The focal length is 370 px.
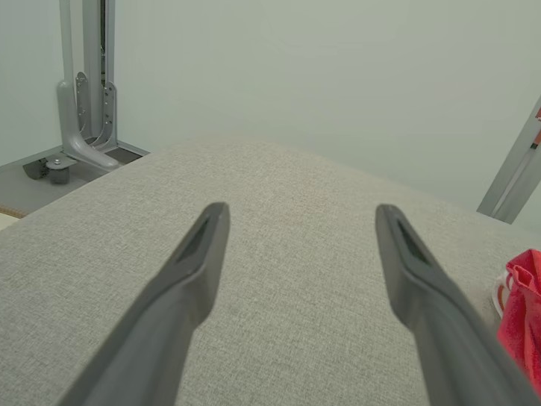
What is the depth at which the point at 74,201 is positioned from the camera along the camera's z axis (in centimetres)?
36.1

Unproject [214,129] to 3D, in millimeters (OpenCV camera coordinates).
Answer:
(-143, -191, 948)

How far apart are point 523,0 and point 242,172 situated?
593 millimetres

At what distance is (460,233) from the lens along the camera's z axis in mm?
410

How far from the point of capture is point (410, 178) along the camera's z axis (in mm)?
812

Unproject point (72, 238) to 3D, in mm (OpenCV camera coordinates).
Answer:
(-164, 29, 310)

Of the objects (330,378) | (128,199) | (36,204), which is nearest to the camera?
(330,378)

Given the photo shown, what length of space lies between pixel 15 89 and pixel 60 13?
194 mm

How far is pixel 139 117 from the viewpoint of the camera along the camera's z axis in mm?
1023

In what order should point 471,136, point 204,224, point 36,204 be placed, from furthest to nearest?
point 36,204, point 471,136, point 204,224

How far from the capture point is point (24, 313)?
9.64 inches

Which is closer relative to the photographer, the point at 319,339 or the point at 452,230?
the point at 319,339

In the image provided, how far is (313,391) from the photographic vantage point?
233 millimetres

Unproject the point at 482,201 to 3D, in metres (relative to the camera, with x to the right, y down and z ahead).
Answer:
(0.466, -0.003, 0.773)

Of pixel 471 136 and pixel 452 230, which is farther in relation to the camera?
pixel 471 136

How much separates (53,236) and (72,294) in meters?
0.074

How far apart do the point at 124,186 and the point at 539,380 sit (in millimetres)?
386

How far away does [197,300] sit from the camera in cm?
8.1

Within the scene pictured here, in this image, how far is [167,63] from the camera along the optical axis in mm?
914

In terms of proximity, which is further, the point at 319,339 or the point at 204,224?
the point at 319,339

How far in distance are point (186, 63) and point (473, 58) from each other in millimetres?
637

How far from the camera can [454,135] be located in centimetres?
73.7

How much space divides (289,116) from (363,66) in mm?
203
